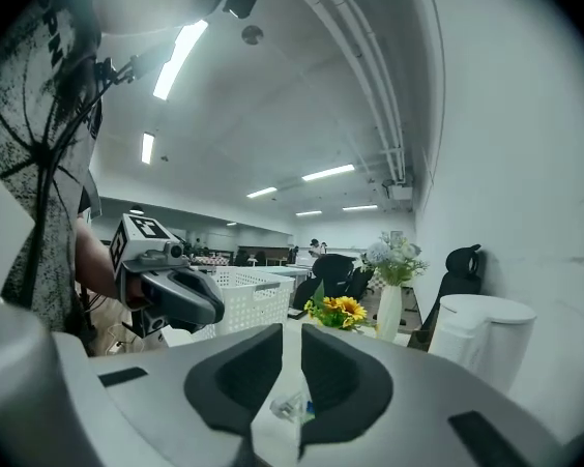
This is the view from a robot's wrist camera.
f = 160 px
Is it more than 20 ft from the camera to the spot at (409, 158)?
no
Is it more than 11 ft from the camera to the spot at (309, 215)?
yes
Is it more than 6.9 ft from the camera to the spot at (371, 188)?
yes
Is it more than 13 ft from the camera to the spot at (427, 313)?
no
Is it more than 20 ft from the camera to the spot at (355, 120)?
no
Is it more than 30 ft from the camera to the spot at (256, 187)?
no
